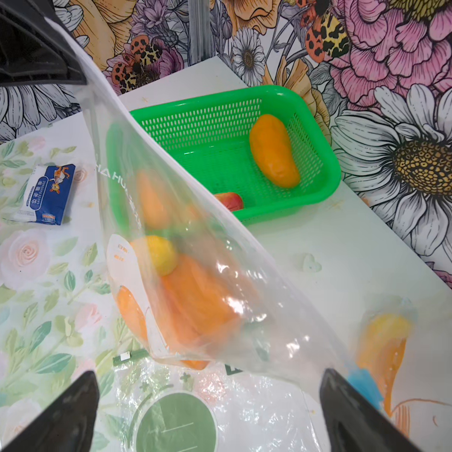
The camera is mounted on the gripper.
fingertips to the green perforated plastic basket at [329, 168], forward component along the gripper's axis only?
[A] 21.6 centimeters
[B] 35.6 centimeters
[B] 35.6 centimeters

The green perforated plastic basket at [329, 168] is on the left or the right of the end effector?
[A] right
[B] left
[A] right

